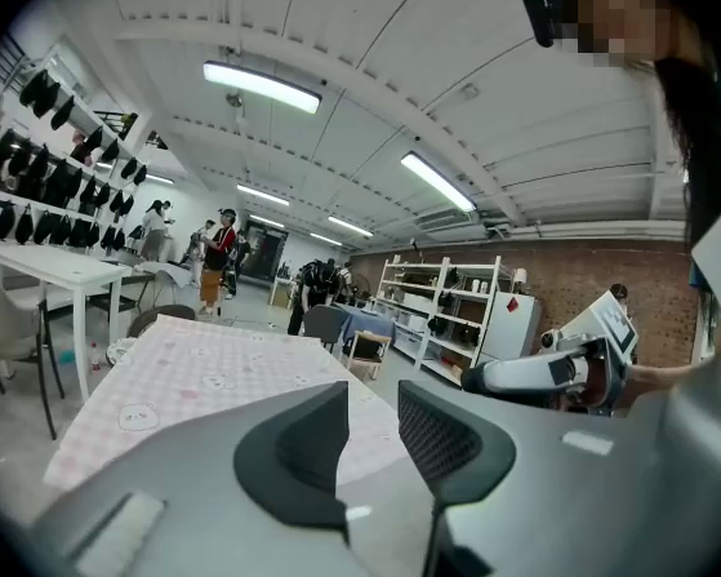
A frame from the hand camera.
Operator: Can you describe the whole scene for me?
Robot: This is a wide-angle view of a busy indoor workspace with a white ceiling and long bright lights. A table with a pink and white checked cover stands in front of the gripper, and several people are standing farther back. There are white shelves on the right and rows of dark items hanging on the left.
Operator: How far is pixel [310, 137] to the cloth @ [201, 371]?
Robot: 2.99 m
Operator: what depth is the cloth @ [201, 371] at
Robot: 0.44 m
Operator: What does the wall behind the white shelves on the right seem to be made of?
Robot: Reddish-brown brick
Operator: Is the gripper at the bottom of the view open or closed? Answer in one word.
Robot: Open
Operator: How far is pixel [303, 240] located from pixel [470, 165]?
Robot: 4.51 m
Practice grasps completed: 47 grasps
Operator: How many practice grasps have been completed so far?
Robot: So far, 47 practice grasps have been completed.
